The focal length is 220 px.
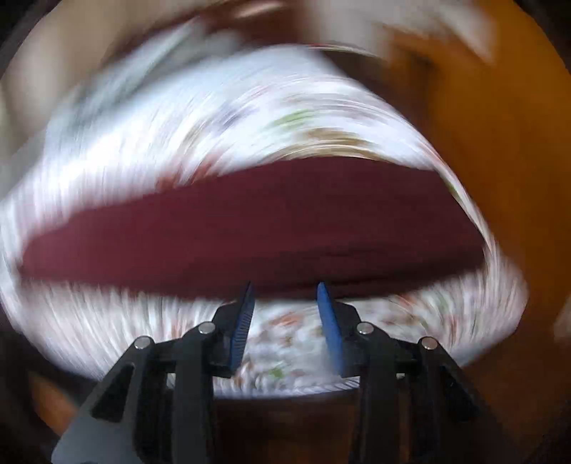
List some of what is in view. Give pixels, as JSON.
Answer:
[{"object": "pants", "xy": [257, 228]}]

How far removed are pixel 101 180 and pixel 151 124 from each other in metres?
0.25

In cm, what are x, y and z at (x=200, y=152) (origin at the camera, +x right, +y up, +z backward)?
(-13.5, 13.7, -32.3)

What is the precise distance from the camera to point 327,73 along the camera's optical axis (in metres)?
0.48

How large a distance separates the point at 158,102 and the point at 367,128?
0.92 metres

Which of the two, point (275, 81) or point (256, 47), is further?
point (256, 47)

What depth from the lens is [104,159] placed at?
0.49 metres

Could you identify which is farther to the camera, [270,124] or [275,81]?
[275,81]

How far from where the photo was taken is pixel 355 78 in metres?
1.32

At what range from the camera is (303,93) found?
0.40m

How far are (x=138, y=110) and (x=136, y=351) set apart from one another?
3.828 feet

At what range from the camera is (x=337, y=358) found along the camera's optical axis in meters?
0.07

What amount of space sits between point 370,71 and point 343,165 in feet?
5.67

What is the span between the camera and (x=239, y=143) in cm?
31.2

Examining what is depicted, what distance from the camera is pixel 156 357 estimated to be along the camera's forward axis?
65mm

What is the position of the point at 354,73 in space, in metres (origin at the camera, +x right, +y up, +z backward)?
(0.527, 1.244, -1.287)

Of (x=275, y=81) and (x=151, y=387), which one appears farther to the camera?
(x=275, y=81)

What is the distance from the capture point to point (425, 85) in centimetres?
108.7
